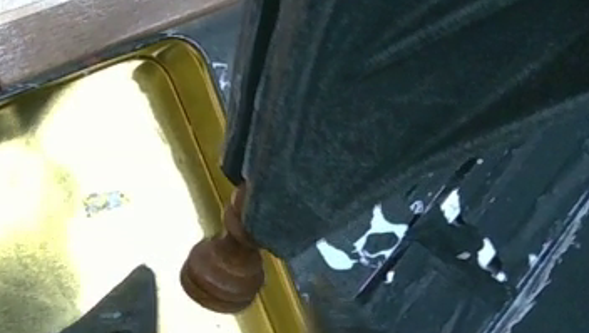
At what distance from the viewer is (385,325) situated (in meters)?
0.33

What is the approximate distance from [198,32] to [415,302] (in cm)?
15.6

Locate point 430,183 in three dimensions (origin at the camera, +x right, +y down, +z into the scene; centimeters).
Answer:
(6.2, 0.8, 33.8)

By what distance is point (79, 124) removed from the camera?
10.58 inches

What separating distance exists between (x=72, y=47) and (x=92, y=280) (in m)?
0.09

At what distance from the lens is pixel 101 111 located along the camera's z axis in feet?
0.89

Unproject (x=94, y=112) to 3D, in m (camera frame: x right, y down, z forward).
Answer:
(-0.076, -0.020, 0.271)

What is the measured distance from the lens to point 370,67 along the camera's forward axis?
0.341 ft

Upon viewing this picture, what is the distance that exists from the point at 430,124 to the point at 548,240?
278mm

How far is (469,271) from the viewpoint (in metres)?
0.35

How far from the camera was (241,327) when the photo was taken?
0.29 metres

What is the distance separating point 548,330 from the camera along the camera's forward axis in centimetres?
36.6

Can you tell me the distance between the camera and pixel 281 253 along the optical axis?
122 millimetres

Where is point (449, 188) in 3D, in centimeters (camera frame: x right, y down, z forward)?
(7.1, 1.1, 34.5)

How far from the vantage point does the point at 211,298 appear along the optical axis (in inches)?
5.32

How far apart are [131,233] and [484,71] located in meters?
0.19
